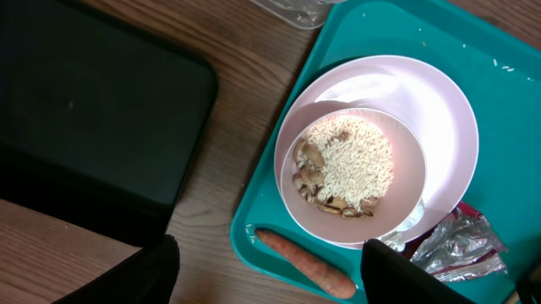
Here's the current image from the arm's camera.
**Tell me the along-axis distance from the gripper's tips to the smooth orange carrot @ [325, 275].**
128mm

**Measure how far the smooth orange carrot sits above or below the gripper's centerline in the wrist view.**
167mm down

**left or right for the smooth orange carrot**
Right

